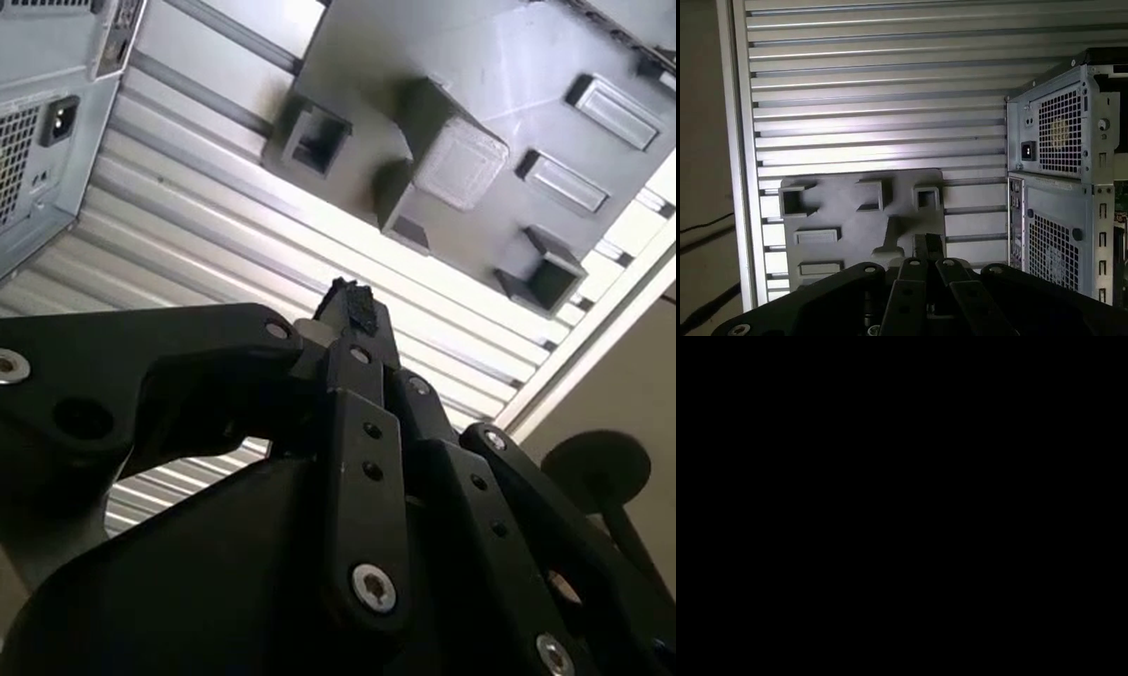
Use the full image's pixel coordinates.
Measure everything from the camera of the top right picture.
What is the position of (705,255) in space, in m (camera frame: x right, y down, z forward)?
(-0.864, 0.367, 1.192)

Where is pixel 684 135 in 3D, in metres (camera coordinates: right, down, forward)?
(-0.955, -0.154, 1.184)

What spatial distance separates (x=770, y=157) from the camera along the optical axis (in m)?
0.376

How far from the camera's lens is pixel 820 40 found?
1.197 ft

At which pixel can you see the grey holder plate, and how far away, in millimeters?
(854, 224), 372 millimeters

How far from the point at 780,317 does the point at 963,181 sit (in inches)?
12.65

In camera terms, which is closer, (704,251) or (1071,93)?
(1071,93)

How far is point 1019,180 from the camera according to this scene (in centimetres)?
32.7

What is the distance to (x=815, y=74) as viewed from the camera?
36.8 cm

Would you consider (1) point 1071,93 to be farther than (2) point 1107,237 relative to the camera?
Yes

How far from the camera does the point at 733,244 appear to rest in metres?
1.191

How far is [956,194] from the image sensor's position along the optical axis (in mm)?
378

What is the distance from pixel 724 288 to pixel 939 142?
1.300m

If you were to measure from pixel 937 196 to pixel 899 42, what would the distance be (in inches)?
8.19

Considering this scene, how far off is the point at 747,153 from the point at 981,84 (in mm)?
330

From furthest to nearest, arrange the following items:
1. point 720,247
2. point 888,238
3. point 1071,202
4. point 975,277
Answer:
point 720,247 → point 888,238 → point 1071,202 → point 975,277

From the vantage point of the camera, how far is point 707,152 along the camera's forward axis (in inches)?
46.56

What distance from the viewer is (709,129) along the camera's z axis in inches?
46.40
